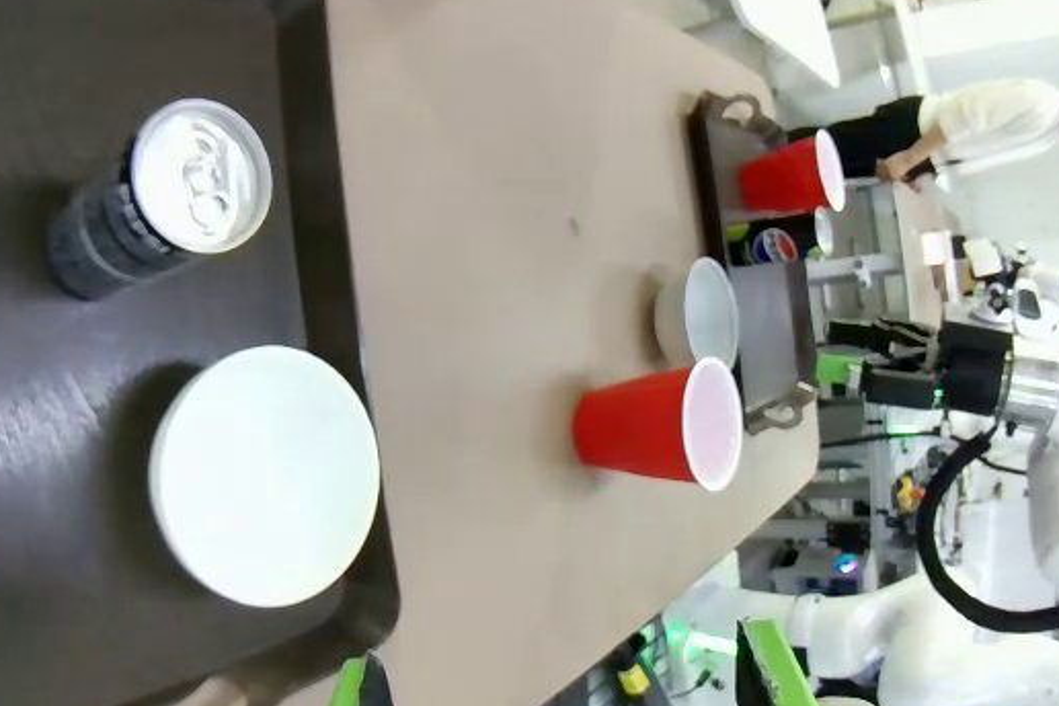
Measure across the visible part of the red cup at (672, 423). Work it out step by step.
Physical size ≈ 13.6 cm
Edges: (573, 423), (741, 423)
Size in the image = 741 - 573 = 168 px
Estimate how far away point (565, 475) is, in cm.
59.1
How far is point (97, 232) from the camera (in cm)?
24.4
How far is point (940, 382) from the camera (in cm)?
54.4
